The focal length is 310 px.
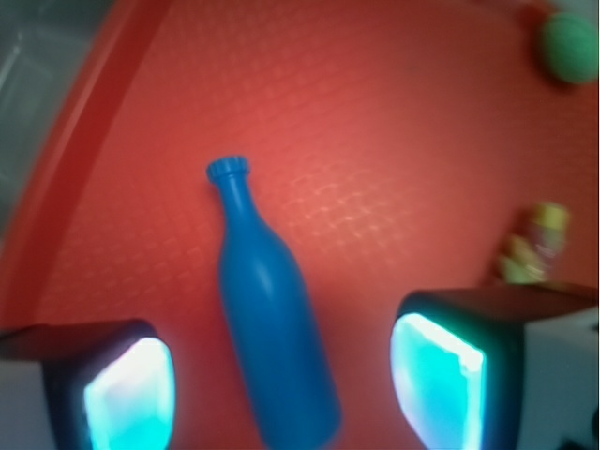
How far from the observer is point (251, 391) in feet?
0.36

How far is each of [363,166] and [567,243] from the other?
4.29 inches

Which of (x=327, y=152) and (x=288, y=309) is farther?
(x=327, y=152)

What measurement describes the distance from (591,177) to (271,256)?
17.1 centimetres

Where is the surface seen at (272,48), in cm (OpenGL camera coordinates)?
(-0.6, 8.7, -14.5)

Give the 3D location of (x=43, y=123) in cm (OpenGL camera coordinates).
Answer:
(-11.8, 5.2, -14.2)

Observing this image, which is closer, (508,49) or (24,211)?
(24,211)

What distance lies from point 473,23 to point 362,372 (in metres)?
0.18

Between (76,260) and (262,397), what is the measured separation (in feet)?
0.32

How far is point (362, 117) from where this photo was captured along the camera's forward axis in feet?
0.47

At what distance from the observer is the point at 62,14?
5.88 inches

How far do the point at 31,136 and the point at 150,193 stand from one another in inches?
2.80

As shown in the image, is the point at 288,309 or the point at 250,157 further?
the point at 250,157

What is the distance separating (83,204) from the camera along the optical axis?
0.14m

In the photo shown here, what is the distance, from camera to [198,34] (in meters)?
0.14

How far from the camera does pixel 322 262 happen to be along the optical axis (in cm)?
13.5

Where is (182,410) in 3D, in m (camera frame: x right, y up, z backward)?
(-0.043, -0.076, -0.127)

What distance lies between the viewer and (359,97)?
0.472 feet

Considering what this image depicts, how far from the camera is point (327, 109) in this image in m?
0.14

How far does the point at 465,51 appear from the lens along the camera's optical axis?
14.8cm

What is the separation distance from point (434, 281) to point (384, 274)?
2.3 cm
